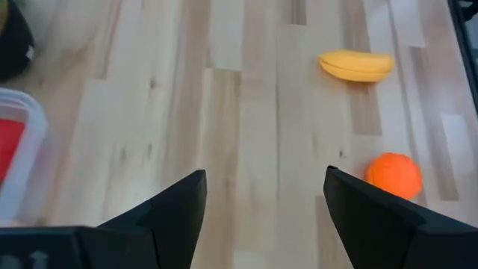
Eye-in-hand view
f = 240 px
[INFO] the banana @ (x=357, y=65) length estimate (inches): 3.4
